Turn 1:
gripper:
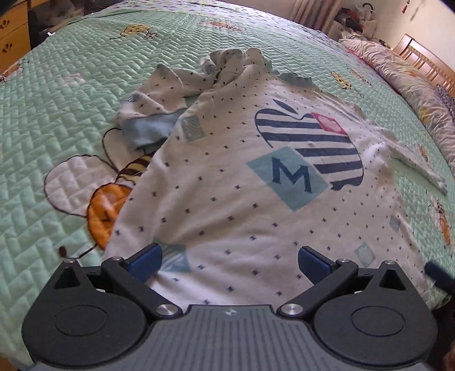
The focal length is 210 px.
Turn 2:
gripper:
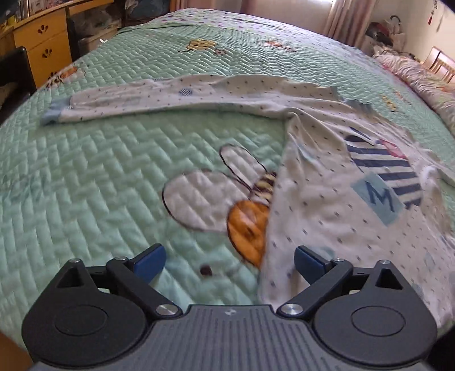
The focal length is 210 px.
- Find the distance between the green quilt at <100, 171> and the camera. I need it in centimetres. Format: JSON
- {"result_cm": 18.3}
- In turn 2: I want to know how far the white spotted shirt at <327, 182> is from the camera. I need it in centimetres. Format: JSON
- {"result_cm": 21.4}
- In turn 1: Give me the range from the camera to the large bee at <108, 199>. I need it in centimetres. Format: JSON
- {"result_cm": 15.2}
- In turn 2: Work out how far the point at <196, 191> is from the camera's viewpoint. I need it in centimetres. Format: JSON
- {"result_cm": 18.7}
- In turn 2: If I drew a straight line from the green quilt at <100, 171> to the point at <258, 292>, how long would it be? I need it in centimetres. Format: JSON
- {"result_cm": 18.2}
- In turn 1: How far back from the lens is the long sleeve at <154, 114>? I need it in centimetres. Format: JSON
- {"result_cm": 20.4}
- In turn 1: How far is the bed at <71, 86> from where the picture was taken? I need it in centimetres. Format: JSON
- {"result_cm": 21.9}
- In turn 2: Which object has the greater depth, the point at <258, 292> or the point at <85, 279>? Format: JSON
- {"result": "point at <258, 292>"}
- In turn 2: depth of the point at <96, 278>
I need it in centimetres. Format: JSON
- {"result_cm": 7.9}
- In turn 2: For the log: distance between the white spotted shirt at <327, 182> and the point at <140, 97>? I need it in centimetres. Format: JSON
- {"result_cm": 27.3}
